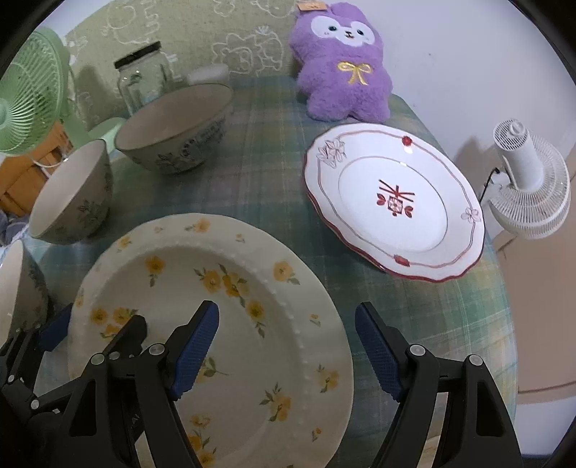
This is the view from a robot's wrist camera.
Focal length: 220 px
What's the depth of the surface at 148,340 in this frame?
About 4.9 inches
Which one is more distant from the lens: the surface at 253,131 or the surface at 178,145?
The surface at 253,131
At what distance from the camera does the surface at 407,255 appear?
About 5.7 inches
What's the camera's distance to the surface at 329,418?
About 3.4 inches
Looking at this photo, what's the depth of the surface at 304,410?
About 3.5 inches
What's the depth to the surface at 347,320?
About 5.6 inches
